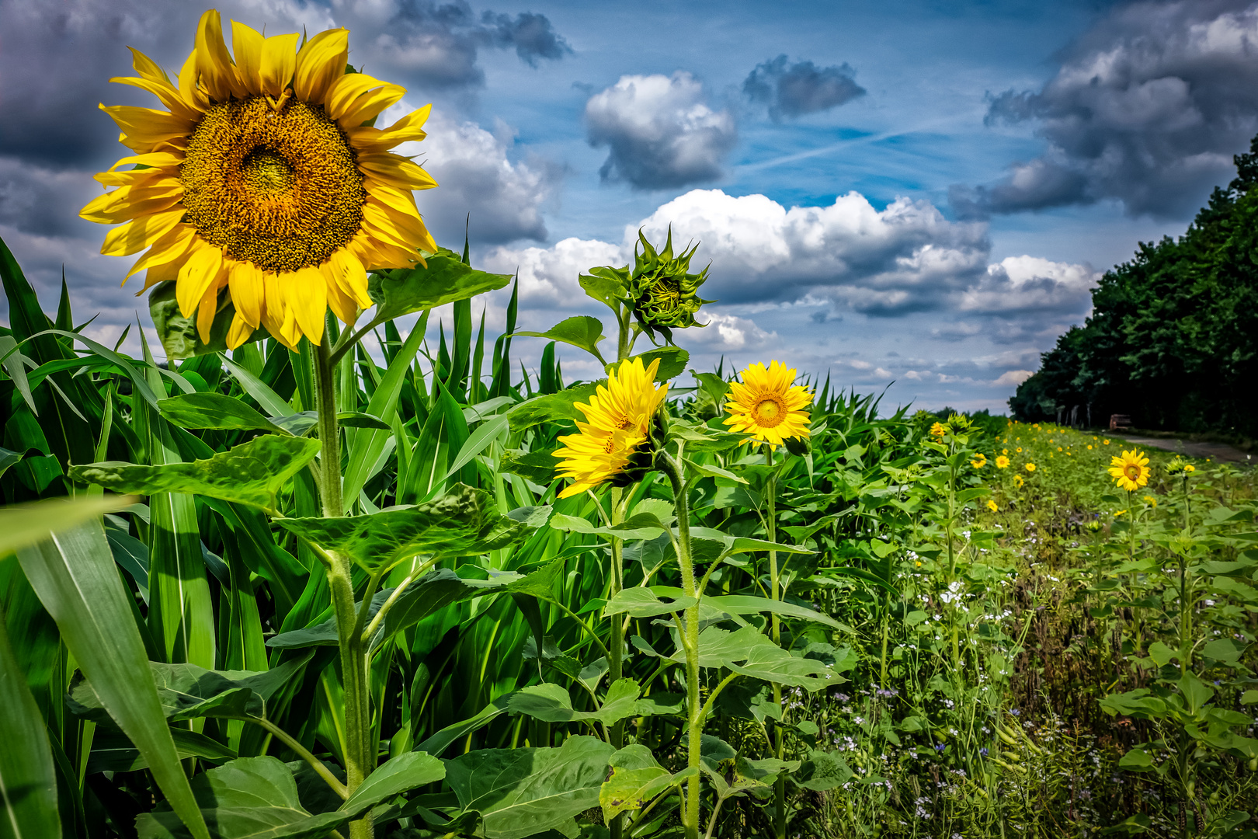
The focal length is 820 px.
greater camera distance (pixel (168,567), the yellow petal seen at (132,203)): Pixel (168,567).
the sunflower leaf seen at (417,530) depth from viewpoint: 49 centimeters.
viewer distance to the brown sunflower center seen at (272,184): 56 centimeters.
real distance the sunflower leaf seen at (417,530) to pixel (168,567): 34 centimeters.
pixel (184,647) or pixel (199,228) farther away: Pixel (184,647).
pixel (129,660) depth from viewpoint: 39 centimeters.
